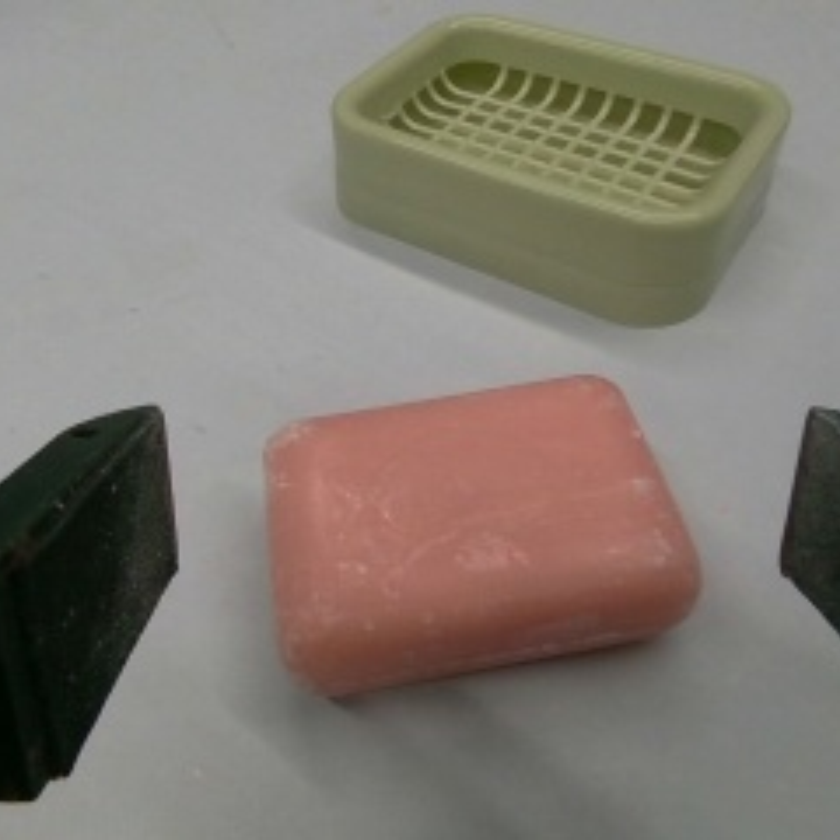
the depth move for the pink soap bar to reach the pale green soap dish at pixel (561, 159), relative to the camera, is farther
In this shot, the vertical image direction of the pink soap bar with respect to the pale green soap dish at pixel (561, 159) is down.
